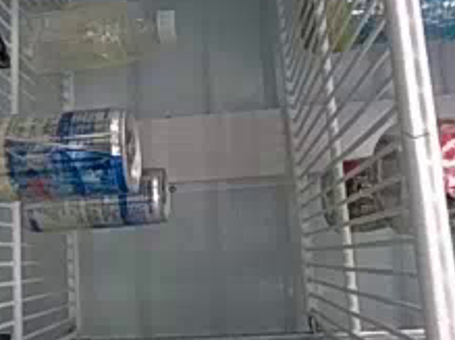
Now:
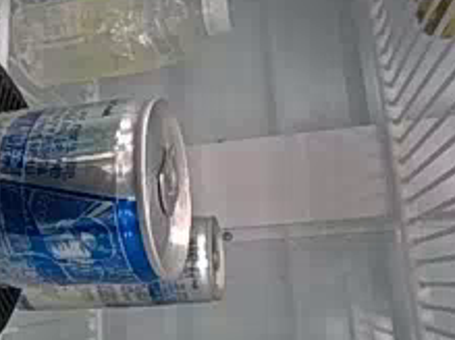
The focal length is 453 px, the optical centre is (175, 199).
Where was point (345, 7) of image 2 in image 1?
[263, 18]
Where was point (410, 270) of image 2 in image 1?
[297, 211]
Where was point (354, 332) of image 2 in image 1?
[261, 256]
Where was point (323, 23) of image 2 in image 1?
[247, 30]
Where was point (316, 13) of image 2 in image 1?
[242, 21]
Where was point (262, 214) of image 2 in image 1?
[198, 172]
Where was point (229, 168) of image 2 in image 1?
[175, 138]
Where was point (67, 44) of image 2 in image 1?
[60, 45]
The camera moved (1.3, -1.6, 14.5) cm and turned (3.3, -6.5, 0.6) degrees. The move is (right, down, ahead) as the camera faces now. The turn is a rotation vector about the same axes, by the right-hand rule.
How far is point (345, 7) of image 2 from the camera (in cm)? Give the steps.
Same point in image 1: (263, 18)
Lens distortion: small
Without the rotation = (263, 18) rotated by (-3.3, 6.5, -0.6) degrees = (313, 42)
Disparity in y = 42 − 7 = 35 px
Pixels from centre = 42 − 199 = -157 px
Depth = (focal length × move down − pixels from centre × move ahead) / disparity = (453 × (-1.6) − (-157) × 14.5) / 35 = (-724.8 − (-2276.5)) / 35 = 1551.7 / 35 = 44.3 cm
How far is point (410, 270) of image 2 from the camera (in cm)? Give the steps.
Same point in image 1: (297, 211)
Lens distortion: small
Without the rotation = (297, 211) rotated by (-3.3, 6.5, -0.6) degrees = (355, 237)
Disparity in x = 355 − 410 = -55 px
Pixels from centre = 355 − 175 = 180 px
Depth = (focal length × move right − pixels from centre × move ahead) / disparity = (453 × 1.3 − 180 × 14.5) / (-55) = (588.9 − 2610) / (-55) = -2021.1 / (-55) = 36.7 cm
